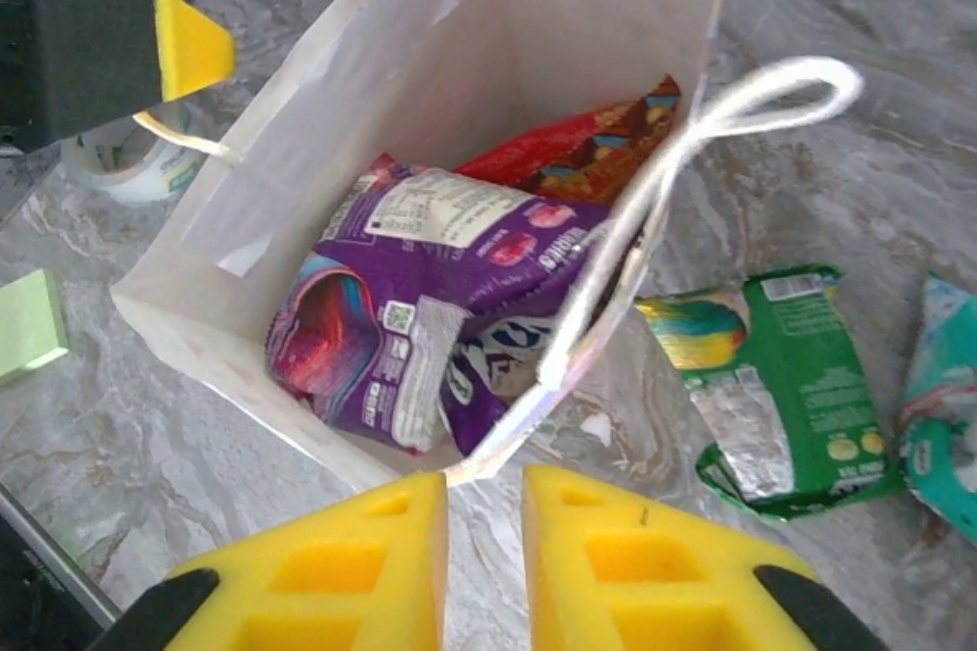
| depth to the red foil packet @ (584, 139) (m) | 0.288 |
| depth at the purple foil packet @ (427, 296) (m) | 0.235 |
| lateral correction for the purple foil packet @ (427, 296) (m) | left: 0.019 |
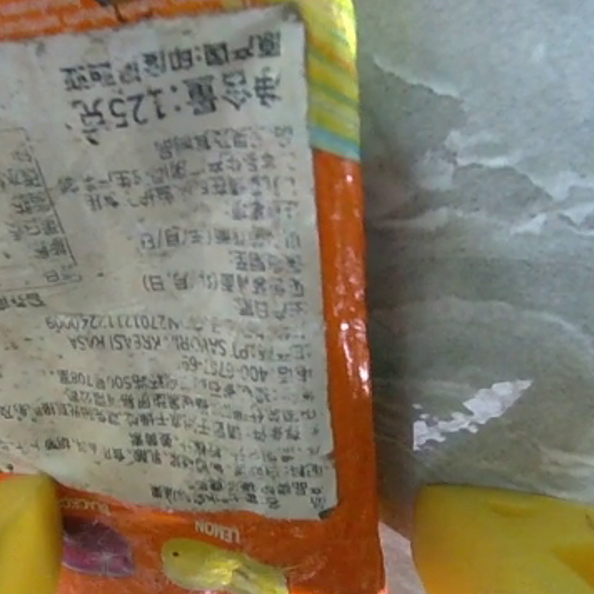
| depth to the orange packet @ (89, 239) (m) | 0.070 |
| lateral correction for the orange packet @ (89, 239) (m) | left: 0.017 |
